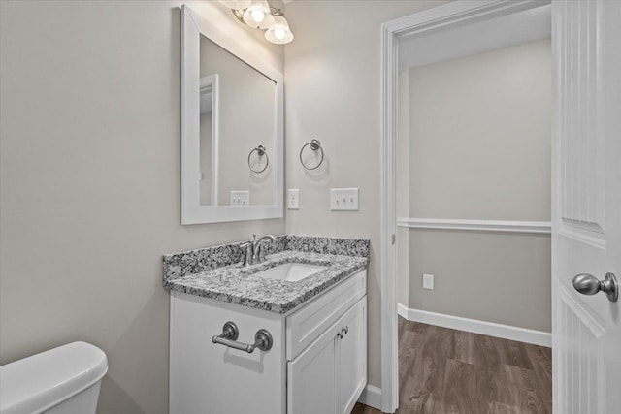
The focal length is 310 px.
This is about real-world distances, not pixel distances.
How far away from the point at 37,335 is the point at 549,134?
3158mm

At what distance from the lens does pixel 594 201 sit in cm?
73

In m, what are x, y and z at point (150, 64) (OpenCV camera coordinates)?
(-0.61, -0.54, 1.17)

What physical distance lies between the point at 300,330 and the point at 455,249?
2127mm

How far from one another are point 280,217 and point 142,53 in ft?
3.63

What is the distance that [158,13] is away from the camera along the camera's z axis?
120 centimetres

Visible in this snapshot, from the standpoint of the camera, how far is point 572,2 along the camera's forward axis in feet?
2.87

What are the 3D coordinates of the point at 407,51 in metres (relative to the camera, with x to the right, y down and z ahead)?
(0.83, -1.34, 2.65)

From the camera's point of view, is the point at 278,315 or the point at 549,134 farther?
the point at 549,134

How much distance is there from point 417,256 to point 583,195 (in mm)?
2143

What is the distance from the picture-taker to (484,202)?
260 centimetres

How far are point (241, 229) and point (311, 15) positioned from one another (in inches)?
53.9

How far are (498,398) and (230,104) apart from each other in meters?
2.20

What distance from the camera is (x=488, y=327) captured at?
2.56 m

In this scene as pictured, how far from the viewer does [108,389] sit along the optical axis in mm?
1033

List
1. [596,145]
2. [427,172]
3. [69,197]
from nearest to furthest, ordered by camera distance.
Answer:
[596,145], [69,197], [427,172]

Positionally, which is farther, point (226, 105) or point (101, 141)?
point (226, 105)

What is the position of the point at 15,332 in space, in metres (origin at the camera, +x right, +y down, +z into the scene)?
(-0.79, 0.34, 0.82)

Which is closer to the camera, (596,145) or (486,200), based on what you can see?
(596,145)

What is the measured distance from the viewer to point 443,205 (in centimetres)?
277

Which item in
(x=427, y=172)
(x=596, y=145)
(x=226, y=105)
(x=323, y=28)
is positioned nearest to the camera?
(x=596, y=145)

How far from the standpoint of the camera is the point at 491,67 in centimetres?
259

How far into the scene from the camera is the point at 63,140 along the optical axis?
36.4 inches
